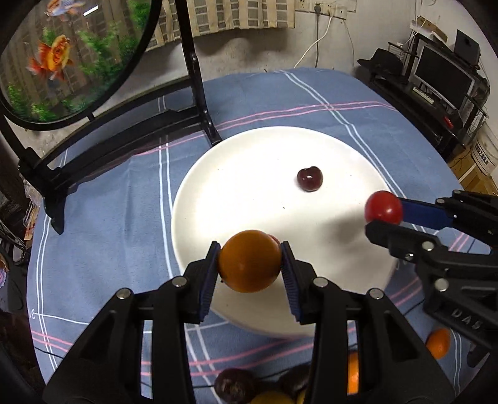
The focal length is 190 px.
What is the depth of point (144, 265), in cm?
18.9
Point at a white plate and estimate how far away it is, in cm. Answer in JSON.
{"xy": [242, 185], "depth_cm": 23.7}
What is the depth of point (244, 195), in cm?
23.1
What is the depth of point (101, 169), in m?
0.28
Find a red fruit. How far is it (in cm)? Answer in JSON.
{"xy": [382, 205], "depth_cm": 10.5}
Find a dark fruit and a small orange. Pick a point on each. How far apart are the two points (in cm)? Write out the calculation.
Dark fruit: at (310, 178), depth ≈ 21.7 cm
Small orange: at (249, 258), depth ≈ 9.7 cm
Offset in the image plane ≈ 9.0 cm
Depth offset = 21.7 − 9.7 = 12.0 cm
Distance = √(offset in the image plane² + depth offset²) = √(9.0² + 12.0²) = 15.0 cm
